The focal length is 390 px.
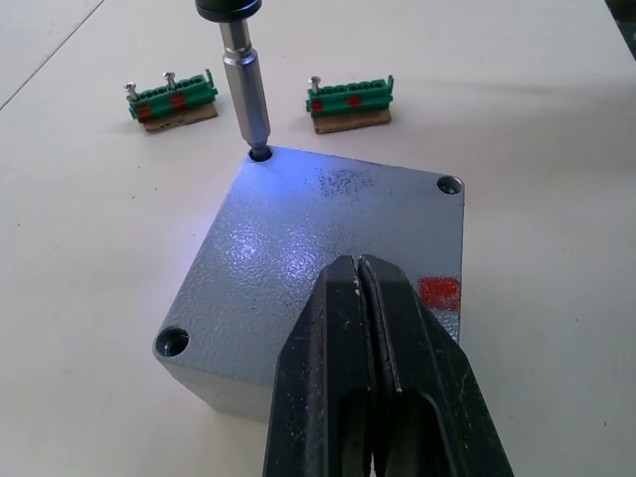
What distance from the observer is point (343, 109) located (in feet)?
0.73

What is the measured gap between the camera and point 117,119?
0.23 m

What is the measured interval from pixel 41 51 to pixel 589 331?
14.40 inches

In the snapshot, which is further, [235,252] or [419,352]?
[235,252]

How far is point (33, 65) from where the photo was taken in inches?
10.23

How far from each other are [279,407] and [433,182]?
9.5cm

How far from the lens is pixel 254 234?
11.6 cm

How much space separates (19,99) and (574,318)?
1.069 feet

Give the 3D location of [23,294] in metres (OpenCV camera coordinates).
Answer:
(-0.127, 0.025, 0.165)

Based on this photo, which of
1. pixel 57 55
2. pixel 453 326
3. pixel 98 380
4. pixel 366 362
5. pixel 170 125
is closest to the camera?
pixel 366 362

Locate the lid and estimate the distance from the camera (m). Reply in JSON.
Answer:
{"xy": [297, 238], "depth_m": 0.116}

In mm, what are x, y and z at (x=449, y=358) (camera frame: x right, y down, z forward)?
(22, 20, 65)

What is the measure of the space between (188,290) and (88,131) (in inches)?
6.68

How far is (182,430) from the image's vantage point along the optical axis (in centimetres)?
13.6

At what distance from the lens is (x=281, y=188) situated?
0.418 ft

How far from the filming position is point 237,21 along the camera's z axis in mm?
100

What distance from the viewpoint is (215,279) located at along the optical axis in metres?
0.11

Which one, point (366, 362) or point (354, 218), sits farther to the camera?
point (354, 218)
